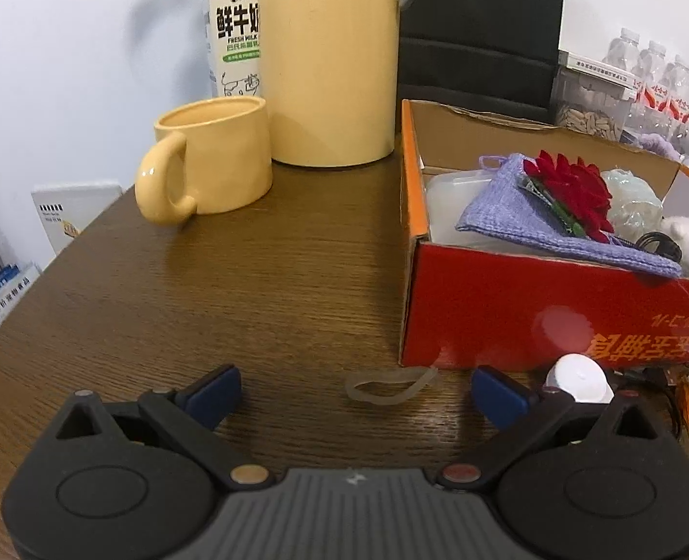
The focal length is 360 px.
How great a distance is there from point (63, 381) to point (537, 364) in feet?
0.820

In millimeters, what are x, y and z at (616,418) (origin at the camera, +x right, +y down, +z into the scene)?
(69, 36, 68)

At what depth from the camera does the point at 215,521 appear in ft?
0.150

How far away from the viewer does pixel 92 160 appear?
68.1 cm

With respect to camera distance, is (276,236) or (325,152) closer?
(276,236)

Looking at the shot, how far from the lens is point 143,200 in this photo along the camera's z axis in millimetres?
211

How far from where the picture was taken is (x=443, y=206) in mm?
208

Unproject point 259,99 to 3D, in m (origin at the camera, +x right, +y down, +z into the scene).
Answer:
(-0.074, -0.154, 0.278)

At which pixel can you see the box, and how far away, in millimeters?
(529, 314), 130 millimeters

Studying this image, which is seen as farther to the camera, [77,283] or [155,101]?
[155,101]

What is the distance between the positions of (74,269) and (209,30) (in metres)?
0.307

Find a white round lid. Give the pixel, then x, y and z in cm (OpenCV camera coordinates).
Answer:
(580, 377), at (10.3, 4.3, 13.1)

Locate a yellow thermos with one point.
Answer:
(330,57)

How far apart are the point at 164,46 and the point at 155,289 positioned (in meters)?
0.565

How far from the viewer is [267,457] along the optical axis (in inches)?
5.21

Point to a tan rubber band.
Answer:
(391, 384)

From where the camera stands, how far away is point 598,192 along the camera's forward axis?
153 mm

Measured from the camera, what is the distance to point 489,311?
132 millimetres

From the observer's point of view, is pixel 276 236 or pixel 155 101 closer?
pixel 276 236

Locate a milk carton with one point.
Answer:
[233,27]

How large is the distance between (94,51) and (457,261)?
833 millimetres

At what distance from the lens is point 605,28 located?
360 mm

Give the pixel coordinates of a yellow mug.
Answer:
(204, 168)
